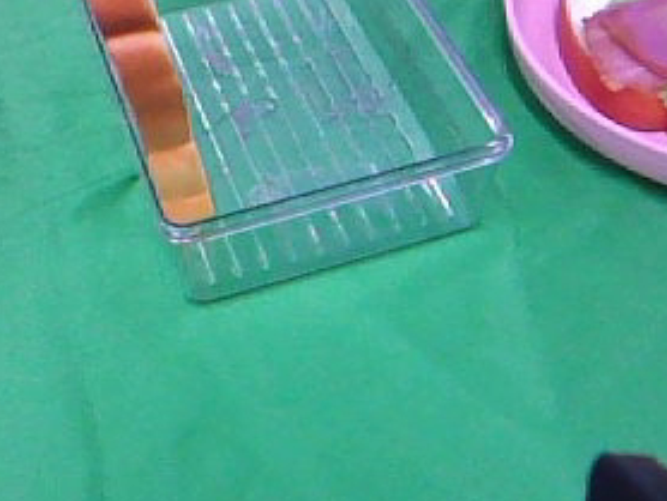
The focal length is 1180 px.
range to pixel (x=665, y=492) (millimetres) ... 110
pixel (x=313, y=370) camera depth (millimetres) ... 426
d(pixel (x=313, y=370), pixel (x=483, y=214)) (millimetres) ... 100
distance pixel (x=332, y=161) to pixel (x=44, y=164) (millimetres) ... 121
pixel (x=665, y=492) / pixel (x=349, y=228) distance (millimetres) ... 344
